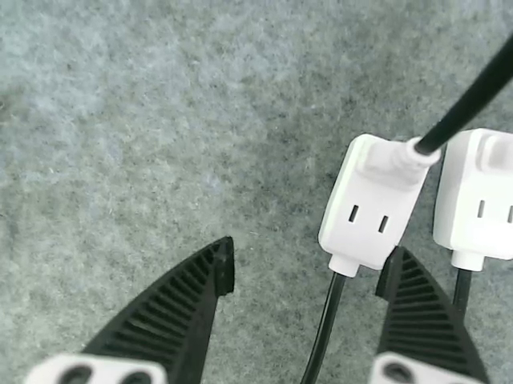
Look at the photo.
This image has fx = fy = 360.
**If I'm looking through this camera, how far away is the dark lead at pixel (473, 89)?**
7 centimetres.

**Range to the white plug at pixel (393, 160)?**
12 centimetres.

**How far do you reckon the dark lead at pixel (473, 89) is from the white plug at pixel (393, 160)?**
5 centimetres.

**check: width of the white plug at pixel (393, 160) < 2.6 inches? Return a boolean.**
True

